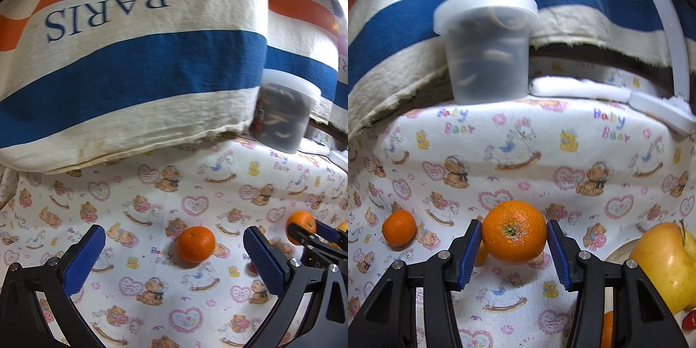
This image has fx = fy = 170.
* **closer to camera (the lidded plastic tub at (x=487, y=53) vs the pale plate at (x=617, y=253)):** lidded plastic tub
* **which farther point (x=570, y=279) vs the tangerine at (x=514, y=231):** tangerine at (x=514, y=231)
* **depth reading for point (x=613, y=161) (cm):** 13
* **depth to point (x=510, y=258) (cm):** 10
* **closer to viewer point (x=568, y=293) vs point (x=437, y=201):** point (x=568, y=293)
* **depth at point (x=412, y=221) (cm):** 16
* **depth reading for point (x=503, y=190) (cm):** 15
